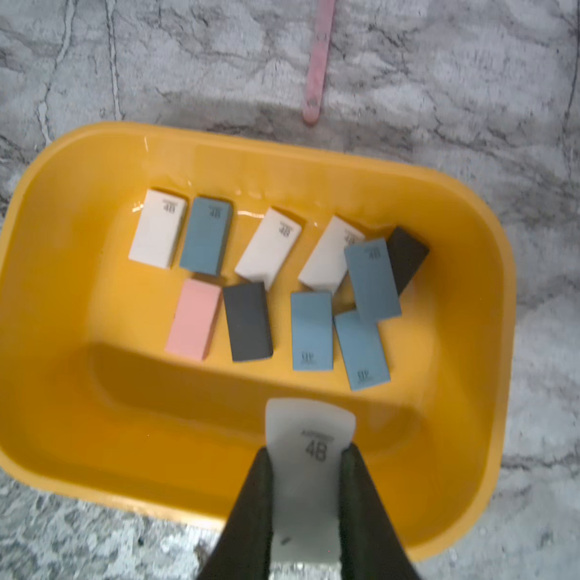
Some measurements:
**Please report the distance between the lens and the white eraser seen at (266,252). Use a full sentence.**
From where the picture was taken, the white eraser seen at (266,252) is about 20.5 centimetres away.

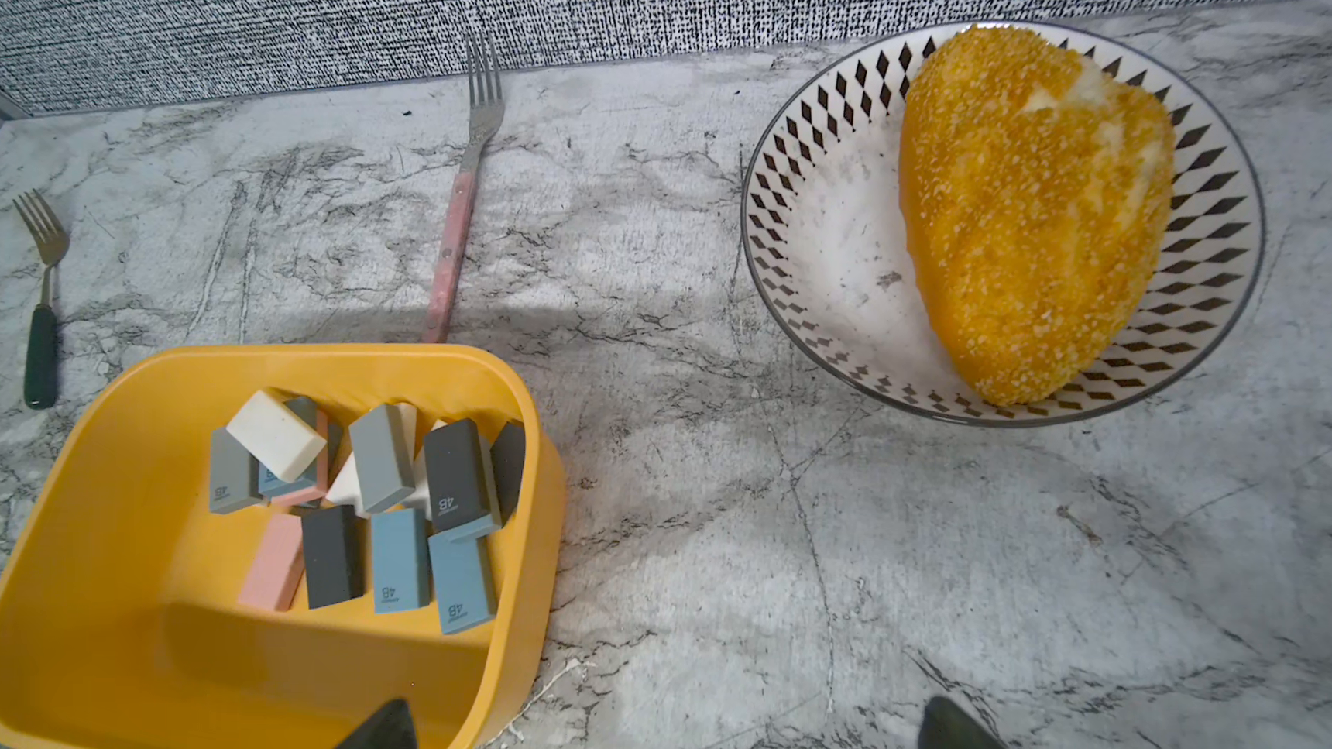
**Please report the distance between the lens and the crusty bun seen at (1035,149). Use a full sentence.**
From where the picture was taken, the crusty bun seen at (1035,149) is about 18.5 centimetres away.

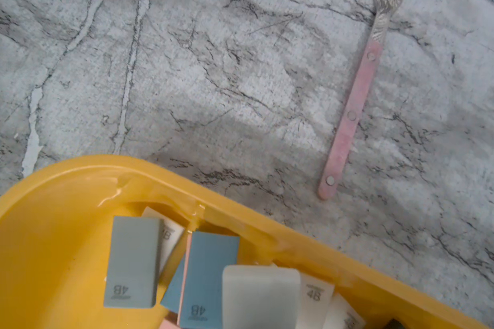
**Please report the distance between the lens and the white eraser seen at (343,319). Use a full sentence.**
From where the picture was taken, the white eraser seen at (343,319) is about 15.6 centimetres away.

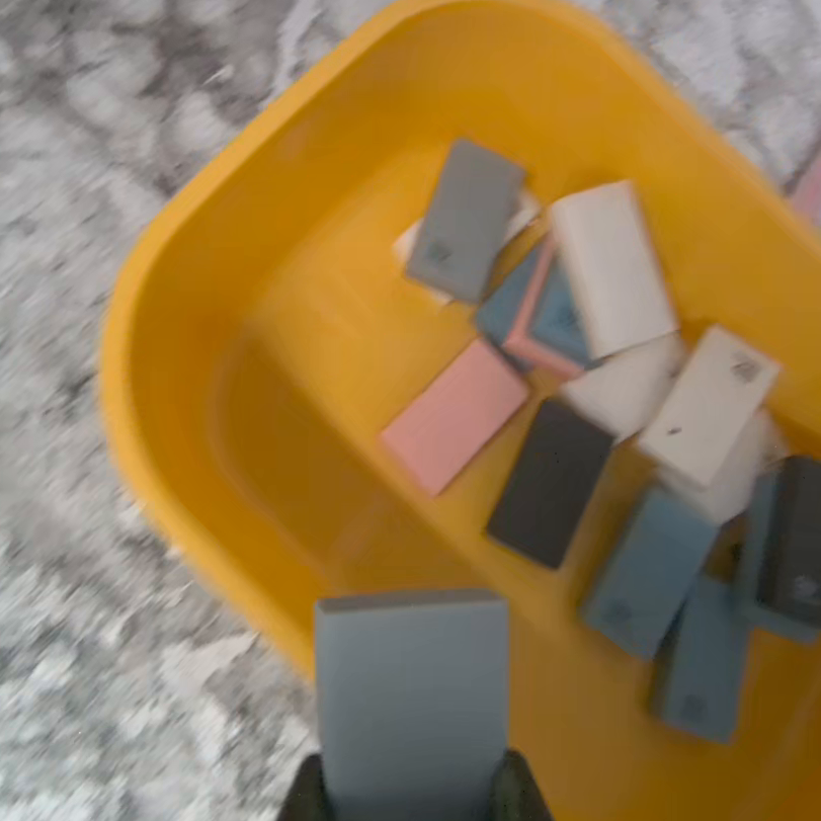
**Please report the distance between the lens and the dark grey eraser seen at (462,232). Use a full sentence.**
From where the picture was taken, the dark grey eraser seen at (462,232) is about 21.1 centimetres away.

